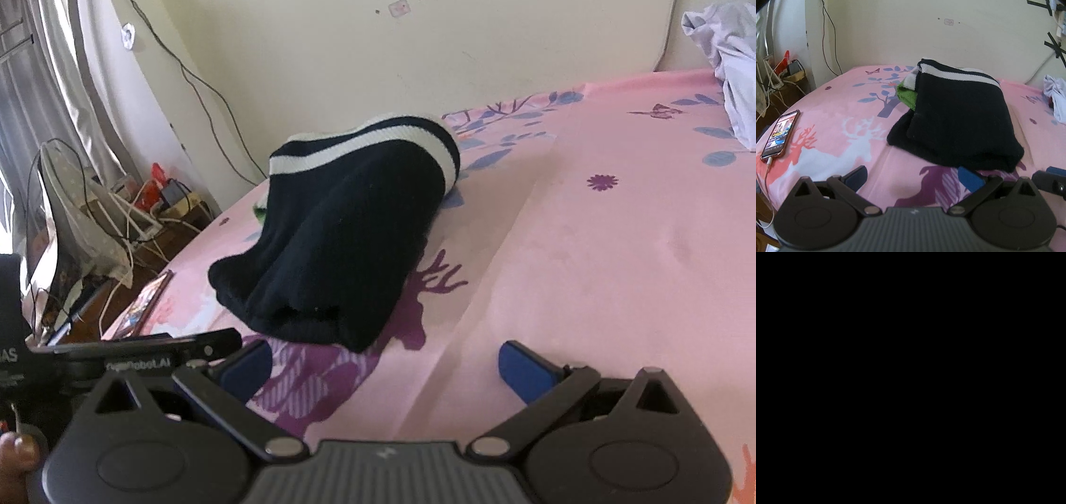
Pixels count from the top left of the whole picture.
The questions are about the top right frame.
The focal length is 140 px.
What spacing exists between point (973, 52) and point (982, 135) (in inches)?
18.06

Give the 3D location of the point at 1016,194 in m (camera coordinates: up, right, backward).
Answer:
(-0.035, 0.059, -0.063)

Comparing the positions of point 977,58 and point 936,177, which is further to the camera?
point 977,58

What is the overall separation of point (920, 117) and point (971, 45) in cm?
46.5

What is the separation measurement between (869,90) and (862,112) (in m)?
0.124

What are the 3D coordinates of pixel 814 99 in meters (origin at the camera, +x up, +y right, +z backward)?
(0.100, -0.298, -0.348)

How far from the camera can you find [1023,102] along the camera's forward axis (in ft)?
1.187

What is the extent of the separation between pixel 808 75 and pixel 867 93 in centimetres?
45.6

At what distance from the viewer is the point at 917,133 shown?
0.574 ft

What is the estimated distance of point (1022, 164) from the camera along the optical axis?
179mm

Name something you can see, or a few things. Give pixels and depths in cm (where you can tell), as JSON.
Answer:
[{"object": "phone", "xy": [780, 134]}, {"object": "green cloth", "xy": [906, 96], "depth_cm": 25.0}, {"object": "folded black knit garment", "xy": [957, 120], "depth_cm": 19.7}, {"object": "pink printed bed sheet", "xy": [837, 108], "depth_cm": 30.0}]

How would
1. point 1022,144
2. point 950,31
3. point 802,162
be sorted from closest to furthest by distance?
point 802,162, point 1022,144, point 950,31

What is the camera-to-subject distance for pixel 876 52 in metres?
0.555

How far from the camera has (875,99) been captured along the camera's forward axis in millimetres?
331

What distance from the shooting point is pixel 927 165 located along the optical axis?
0.187 meters

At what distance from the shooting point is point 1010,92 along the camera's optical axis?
42.8cm

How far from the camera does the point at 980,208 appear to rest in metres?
0.056

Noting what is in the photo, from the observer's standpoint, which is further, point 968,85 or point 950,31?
point 950,31
